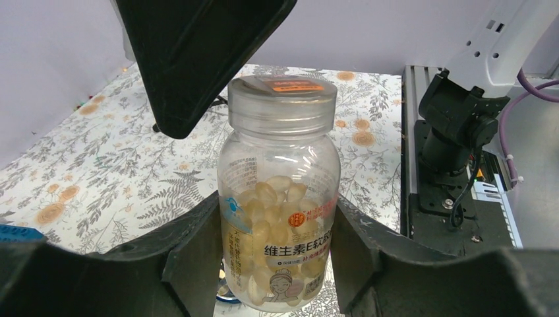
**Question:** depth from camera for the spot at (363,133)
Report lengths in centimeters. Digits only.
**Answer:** 52.0

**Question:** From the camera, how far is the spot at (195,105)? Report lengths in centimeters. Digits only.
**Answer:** 12.3

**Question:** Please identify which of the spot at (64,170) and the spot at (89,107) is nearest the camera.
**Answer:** spot at (64,170)

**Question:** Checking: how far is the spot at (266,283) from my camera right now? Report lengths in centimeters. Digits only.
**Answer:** 11.5

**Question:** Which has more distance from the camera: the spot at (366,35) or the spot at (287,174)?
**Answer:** spot at (366,35)

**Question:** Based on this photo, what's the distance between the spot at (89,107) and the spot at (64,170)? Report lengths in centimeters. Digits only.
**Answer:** 20.4

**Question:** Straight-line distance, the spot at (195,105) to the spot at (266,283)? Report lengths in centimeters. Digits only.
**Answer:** 8.0

